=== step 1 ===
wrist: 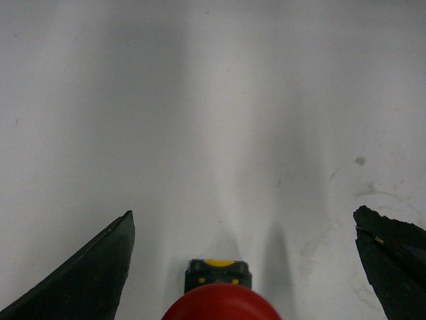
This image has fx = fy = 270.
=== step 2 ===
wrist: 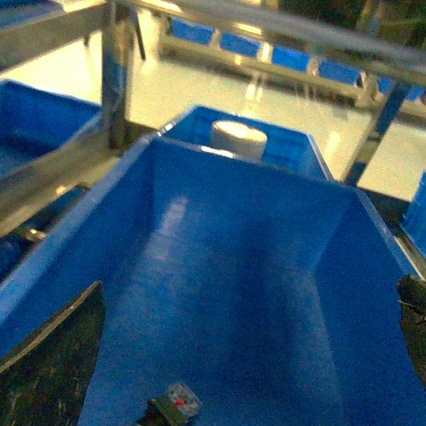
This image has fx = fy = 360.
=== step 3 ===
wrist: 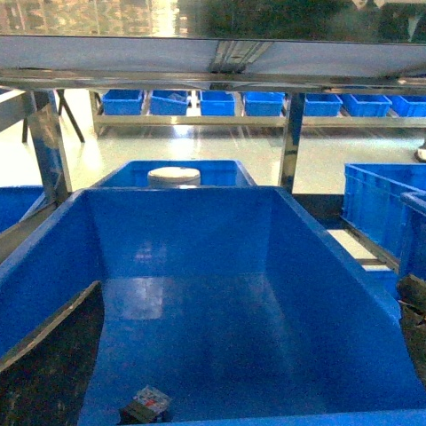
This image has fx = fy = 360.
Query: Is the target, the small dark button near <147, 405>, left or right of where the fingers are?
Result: Left.
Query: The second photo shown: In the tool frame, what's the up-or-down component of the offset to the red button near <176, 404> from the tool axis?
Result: Down: 24.9 cm.
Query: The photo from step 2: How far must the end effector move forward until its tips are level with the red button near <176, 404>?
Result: Approximately 12.6 cm.
